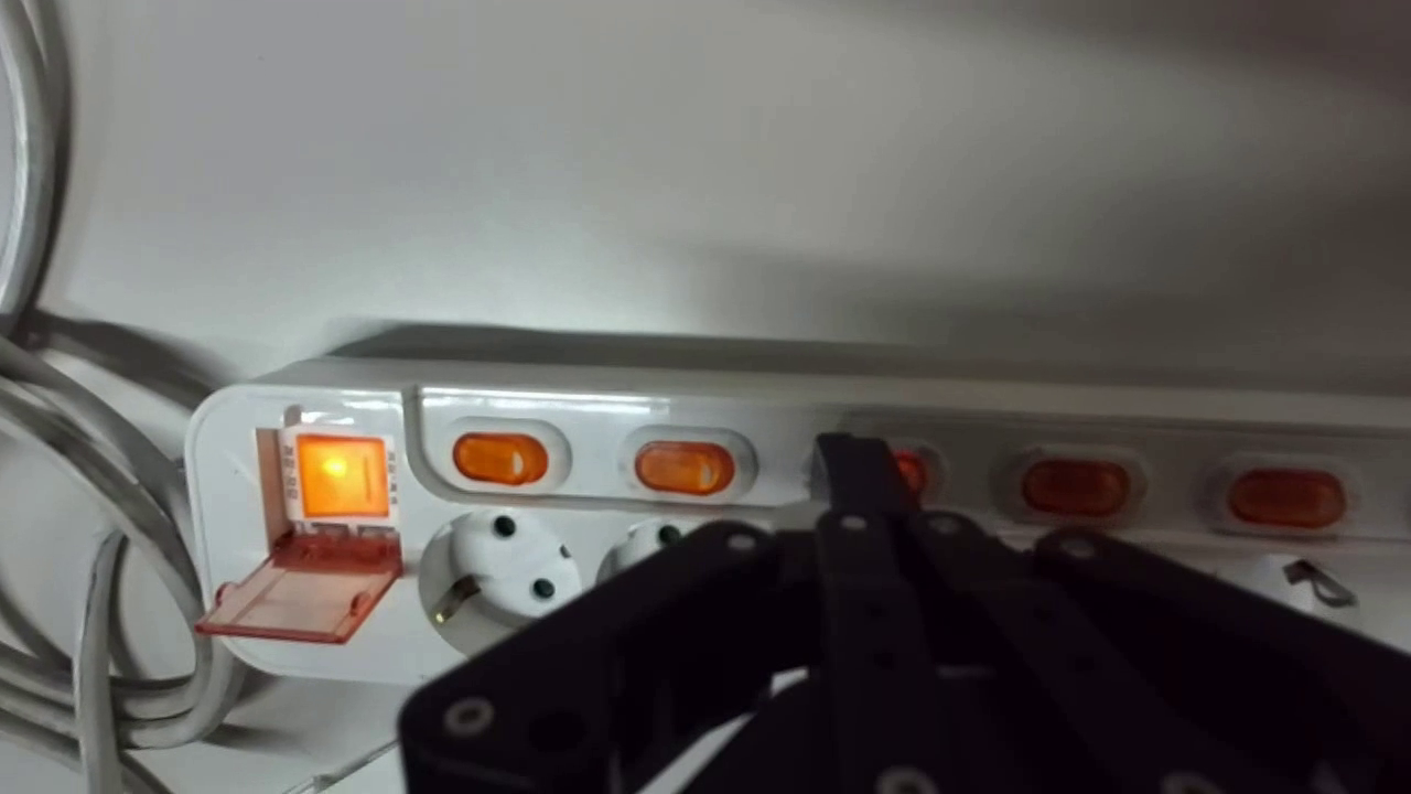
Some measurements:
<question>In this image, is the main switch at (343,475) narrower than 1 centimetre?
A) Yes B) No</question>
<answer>B</answer>
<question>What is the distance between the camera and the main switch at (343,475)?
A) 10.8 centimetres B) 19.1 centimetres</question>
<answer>B</answer>
